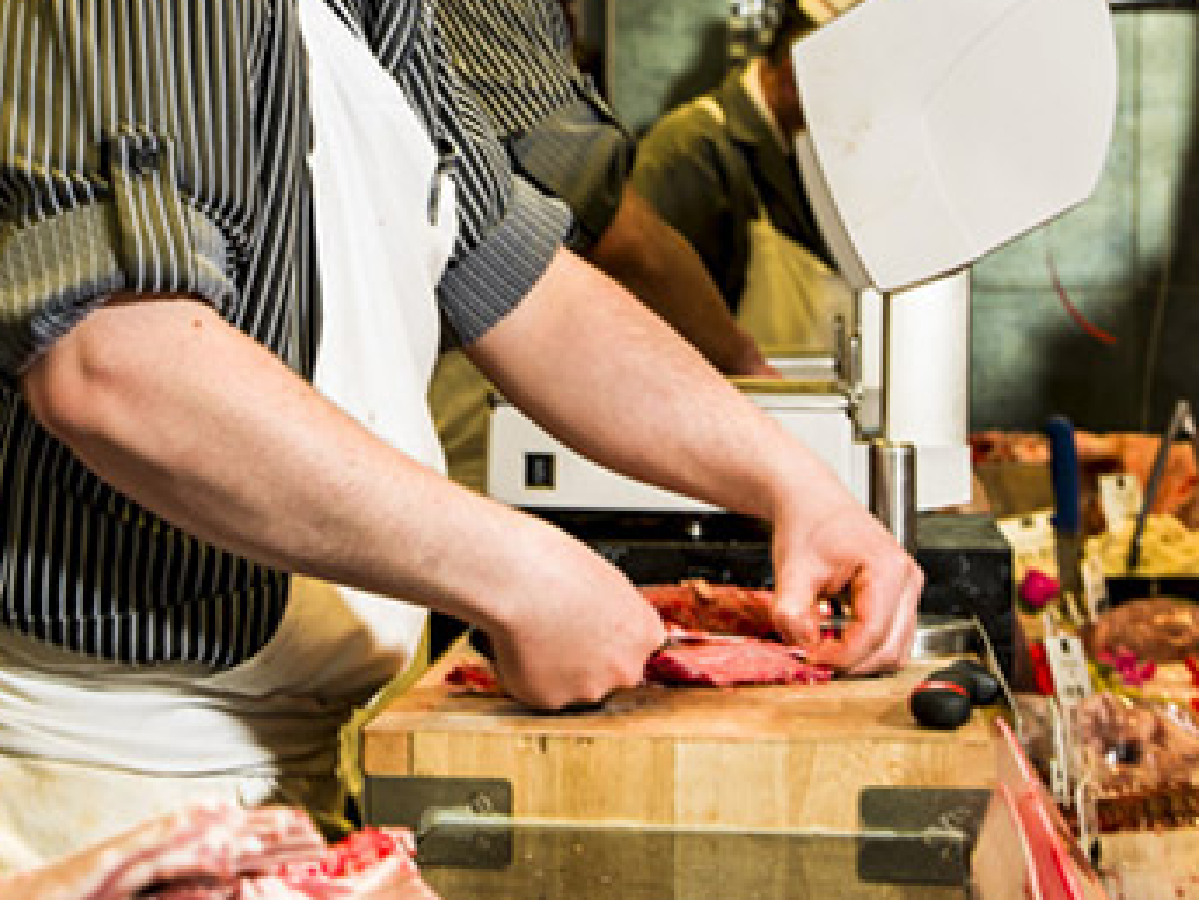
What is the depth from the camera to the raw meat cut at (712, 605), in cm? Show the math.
Edge pixels: (639, 592), (774, 600)
Physical span across the view ≈ 13.5 cm
Span in pixels = √((774 − 639)² + (600 − 592)²) = 135 px
Focal length ≈ 2360 px
Distance = focal length × physical span ÷ span in pixels = 2360 × 13.5 ÷ 135 = 236.0 cm
